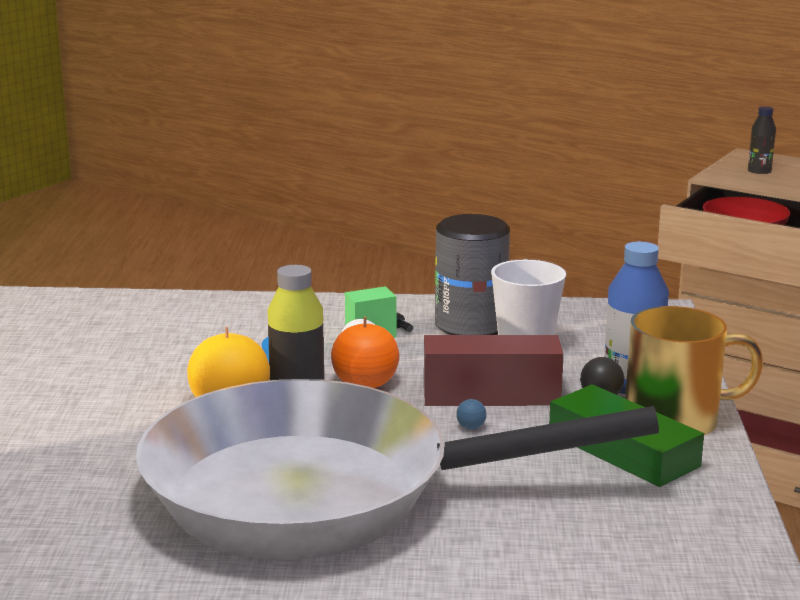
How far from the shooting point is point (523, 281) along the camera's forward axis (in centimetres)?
136.7

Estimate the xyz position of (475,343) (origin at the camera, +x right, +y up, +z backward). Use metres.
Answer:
(0.068, -0.039, -1.252)

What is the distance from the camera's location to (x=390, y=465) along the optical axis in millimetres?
1136

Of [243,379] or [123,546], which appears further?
[243,379]

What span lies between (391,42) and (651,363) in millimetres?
2970

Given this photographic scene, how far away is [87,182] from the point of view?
4885mm

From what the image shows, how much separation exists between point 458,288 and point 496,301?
0.053m

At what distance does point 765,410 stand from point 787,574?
1.976 m

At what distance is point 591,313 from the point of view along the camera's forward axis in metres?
1.453

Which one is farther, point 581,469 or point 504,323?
point 504,323

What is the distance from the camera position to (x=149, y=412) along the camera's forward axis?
123.4cm

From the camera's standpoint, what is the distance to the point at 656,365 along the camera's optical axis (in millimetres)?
1172

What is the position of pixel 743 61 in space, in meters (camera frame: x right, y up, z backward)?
(0.865, 0.600, -3.480)

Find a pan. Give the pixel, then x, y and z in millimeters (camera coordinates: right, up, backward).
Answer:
(322, 462), at (-64, -134, -1140)

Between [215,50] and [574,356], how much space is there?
127.66 inches

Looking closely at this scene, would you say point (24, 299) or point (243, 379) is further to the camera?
point (24, 299)

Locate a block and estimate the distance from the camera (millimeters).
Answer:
[372, 307], 1369 millimeters

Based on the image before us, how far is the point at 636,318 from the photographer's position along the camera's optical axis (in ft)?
3.976

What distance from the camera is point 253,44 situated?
4.299 m
